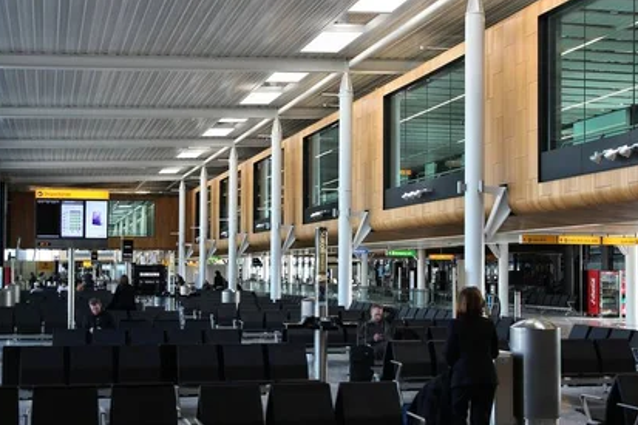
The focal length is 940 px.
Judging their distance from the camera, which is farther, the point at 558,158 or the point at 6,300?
the point at 6,300

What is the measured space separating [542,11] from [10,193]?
59936 mm

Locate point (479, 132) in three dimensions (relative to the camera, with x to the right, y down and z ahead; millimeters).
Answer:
(3205, -1602, 19130)

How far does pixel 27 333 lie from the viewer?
19.6 m

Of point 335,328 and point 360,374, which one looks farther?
point 335,328

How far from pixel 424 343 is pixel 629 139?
5962mm

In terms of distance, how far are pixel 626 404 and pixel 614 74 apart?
32.6ft

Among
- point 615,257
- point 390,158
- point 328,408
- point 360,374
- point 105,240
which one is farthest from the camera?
point 615,257

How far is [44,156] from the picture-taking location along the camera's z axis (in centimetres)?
4891

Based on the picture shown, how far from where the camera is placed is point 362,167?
30.0 meters

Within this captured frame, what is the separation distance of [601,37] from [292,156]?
922 inches

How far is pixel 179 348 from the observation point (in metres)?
10.5

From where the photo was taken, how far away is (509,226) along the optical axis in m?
23.5

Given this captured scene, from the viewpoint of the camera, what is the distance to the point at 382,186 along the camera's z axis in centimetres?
2819

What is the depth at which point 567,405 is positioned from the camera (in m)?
12.3

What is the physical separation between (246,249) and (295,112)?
674 inches

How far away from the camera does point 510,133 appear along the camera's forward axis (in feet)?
65.7

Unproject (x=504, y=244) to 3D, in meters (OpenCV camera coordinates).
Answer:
(6.59, 1.16, 34.00)

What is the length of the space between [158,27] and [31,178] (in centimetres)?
4238

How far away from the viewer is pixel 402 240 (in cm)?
3204

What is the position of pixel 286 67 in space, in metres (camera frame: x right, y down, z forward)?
(-0.90, -3.99, 26.04)

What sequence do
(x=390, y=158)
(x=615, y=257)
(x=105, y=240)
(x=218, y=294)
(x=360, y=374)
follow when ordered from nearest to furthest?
1. (x=360, y=374)
2. (x=105, y=240)
3. (x=390, y=158)
4. (x=218, y=294)
5. (x=615, y=257)

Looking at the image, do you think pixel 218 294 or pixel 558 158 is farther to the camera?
pixel 218 294
